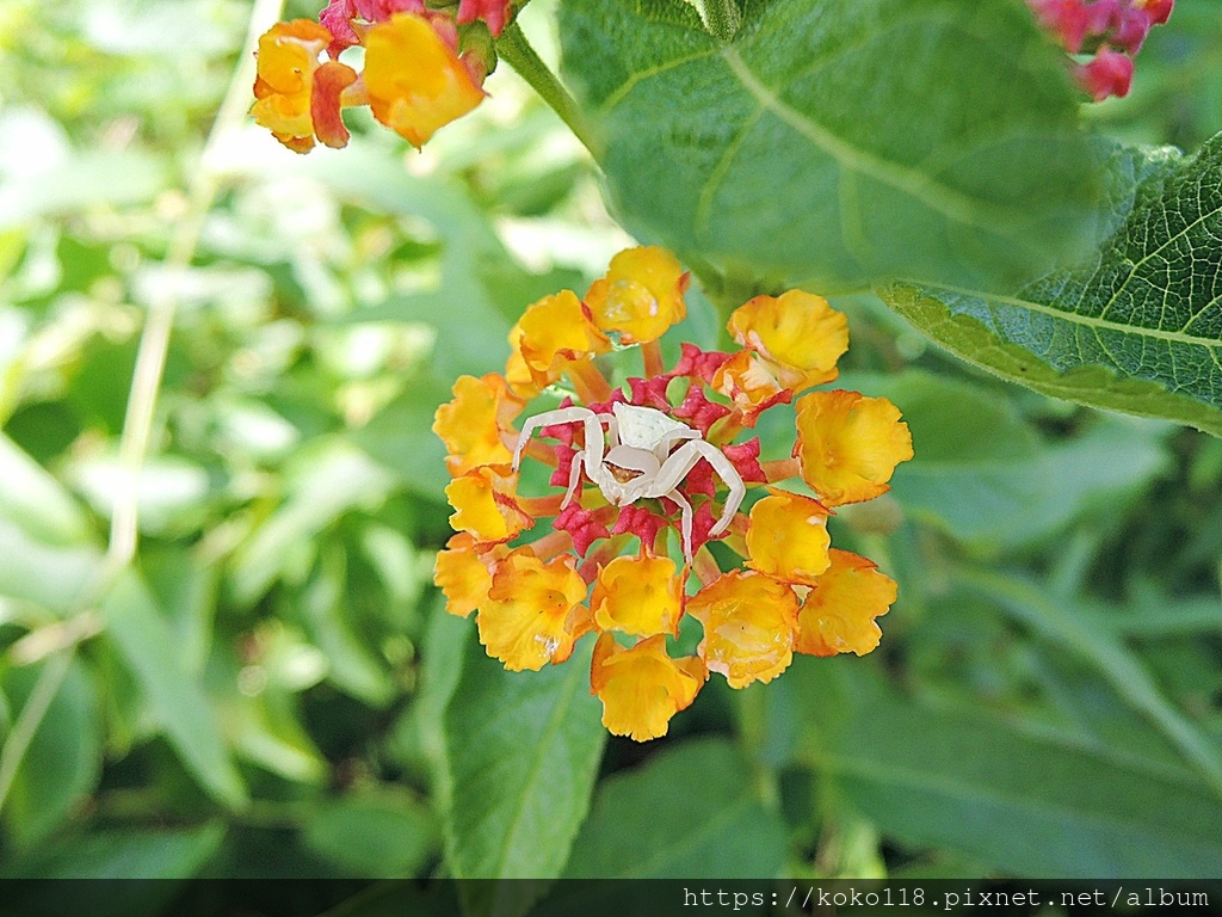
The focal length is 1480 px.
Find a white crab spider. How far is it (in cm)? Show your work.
Pixel: (641, 459)
Edges: (525, 422), (744, 493)
Apparent span = √((744 - 525)² + (493 - 422)²) = 230 px
Actual span ≈ 1.7 cm
Distance from the camera = focal length × actual span / apparent span = 1480 × 1.7 / 230 = 10.9 cm
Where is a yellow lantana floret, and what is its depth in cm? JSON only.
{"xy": [415, 79], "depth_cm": 9.4}
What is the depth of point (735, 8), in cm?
9.0
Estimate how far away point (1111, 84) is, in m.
0.11
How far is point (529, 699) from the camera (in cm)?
13.2
